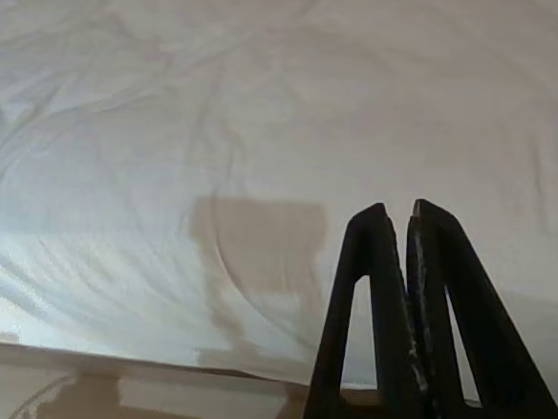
### What's the front-to-back distance from the point at column 551, row 152 to the point at column 296, row 124, relative to the camera (centimeters)?
With the point at column 551, row 152 set to zero depth, the point at column 296, row 124 sits at 10.2 cm.

### Checking: how far is the point at column 163, row 311 from my camera right now (centimeters)?
The point at column 163, row 311 is at a depth of 69.3 cm.

### Please tell me the depth of the point at column 519, row 50 as seen from the camera. Measure in centimeters.
From the lens, the point at column 519, row 50 is about 66.3 cm away.

### Which sits in front relative to the camera, the point at column 484, row 174 or the point at column 75, row 192?
Of the point at column 75, row 192 and the point at column 484, row 174, the one nearer the lens is the point at column 484, row 174.

### At what distance from the camera does the point at column 151, row 74 appear (centimeters)?
The distance between the lens and the point at column 151, row 74 is 77.8 cm.

